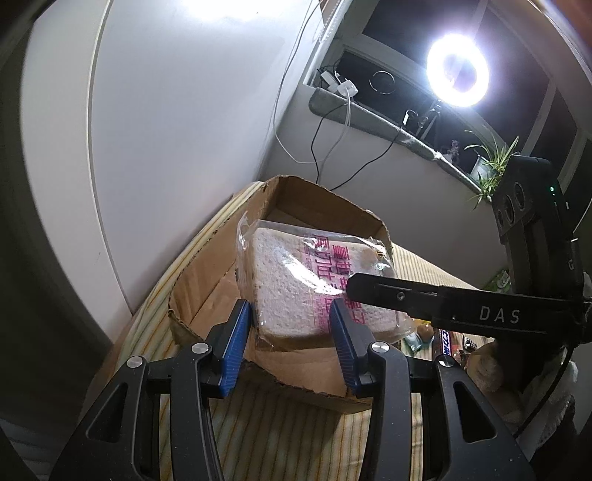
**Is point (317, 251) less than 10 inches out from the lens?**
Yes

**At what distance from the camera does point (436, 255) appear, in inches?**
31.3 inches

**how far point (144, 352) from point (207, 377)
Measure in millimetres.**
124 millimetres

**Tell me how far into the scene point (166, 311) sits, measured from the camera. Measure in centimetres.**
17.5 centimetres

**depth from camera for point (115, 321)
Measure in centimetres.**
13.6 centimetres

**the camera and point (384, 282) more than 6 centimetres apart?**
Yes

